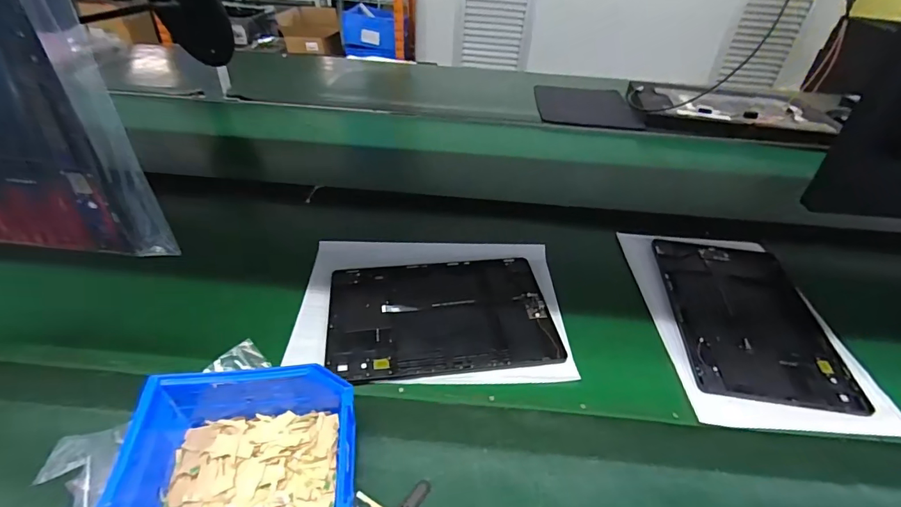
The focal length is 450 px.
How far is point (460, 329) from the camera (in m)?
0.476
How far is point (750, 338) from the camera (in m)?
0.497
